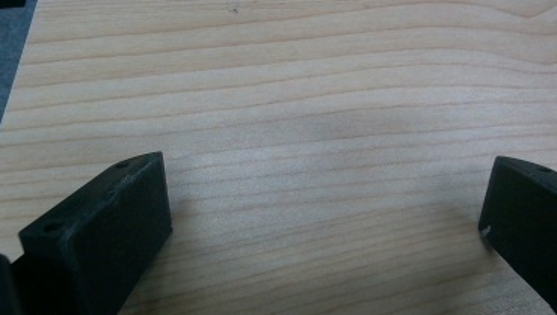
Question: Is it the case that the spot at pixel [230, 55] lies farther from the camera than the spot at pixel [352, 243]? (yes/no)
Answer: Yes.

Question: depth from camera for the spot at pixel [153, 38]
Report lengths in centimetres. Leave out the unit.
Answer: 13.2

Question: Find the distance between the spot at pixel [369, 119] and the camera. Report lengths in centimetres. Leave out the unit.
Answer: 11.2

Question: I'm trying to figure out if the spot at pixel [18, 222] or the spot at pixel [446, 39] is closer to the camera. Which?
Answer: spot at pixel [18, 222]

Question: Camera distance of the spot at pixel [53, 180]? Report lengths in centimetres. Leave out the unit.
Answer: 10.8

